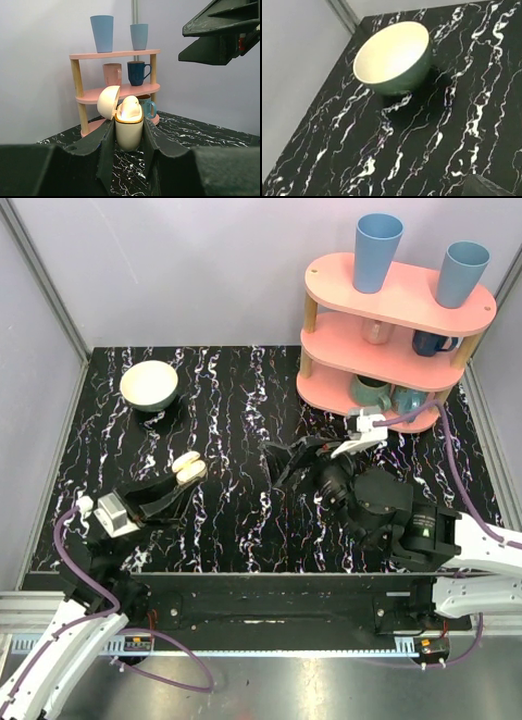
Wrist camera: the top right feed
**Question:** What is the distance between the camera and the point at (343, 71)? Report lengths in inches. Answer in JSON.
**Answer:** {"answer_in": 35.4}

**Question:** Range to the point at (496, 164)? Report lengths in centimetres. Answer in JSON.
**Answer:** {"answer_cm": 56.9}

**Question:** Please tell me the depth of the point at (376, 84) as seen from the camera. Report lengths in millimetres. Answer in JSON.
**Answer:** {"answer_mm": 706}

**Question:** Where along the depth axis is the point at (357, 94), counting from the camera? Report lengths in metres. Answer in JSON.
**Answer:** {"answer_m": 0.822}

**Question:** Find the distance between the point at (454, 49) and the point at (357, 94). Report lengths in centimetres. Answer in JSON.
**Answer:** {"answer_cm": 21.4}

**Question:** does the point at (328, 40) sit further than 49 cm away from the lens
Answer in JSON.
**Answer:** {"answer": true}

